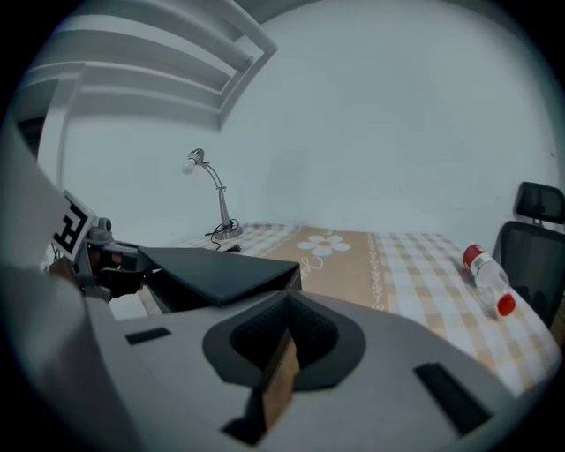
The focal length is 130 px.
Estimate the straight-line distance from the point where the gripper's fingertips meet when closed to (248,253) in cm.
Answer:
34.5

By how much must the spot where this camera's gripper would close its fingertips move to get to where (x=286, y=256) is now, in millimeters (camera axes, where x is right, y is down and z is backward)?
(8, 40, -281)

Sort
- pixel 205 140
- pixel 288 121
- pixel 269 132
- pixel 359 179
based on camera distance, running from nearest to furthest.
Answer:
pixel 359 179 → pixel 288 121 → pixel 269 132 → pixel 205 140

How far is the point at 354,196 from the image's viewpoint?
1.698ft

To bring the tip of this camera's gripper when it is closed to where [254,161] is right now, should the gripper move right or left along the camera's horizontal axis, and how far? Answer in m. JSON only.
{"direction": "left", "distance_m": 0.175}

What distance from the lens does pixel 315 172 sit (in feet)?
1.872

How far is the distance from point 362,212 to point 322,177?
23.1 centimetres

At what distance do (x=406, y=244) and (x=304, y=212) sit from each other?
44.8 centimetres

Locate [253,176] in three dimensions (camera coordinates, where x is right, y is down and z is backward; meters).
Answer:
(-0.189, -0.287, -0.736)

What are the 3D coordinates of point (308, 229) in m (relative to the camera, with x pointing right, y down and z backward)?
(0.105, 0.022, -0.618)

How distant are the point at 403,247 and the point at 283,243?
1.353 ft

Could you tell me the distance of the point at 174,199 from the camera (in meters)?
0.601

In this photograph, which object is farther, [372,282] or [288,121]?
[288,121]

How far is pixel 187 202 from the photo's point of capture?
0.669 metres

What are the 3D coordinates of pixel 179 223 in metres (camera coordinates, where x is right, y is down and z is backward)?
(-0.603, -0.008, -0.633)

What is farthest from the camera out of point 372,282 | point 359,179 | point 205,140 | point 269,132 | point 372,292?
point 205,140

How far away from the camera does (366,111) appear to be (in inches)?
15.57

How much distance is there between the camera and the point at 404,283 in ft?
0.655

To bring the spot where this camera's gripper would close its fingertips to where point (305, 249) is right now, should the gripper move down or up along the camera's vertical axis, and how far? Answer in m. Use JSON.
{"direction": "down", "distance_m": 0.026}

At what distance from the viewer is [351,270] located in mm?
280

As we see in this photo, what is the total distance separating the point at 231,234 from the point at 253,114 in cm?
70.2

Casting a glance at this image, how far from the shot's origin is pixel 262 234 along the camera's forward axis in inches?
24.72

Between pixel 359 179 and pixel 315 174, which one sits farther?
pixel 315 174

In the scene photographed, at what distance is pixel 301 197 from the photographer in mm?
632

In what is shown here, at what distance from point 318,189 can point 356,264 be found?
38.7 cm

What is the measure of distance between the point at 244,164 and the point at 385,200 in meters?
0.769

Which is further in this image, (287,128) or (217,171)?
(217,171)
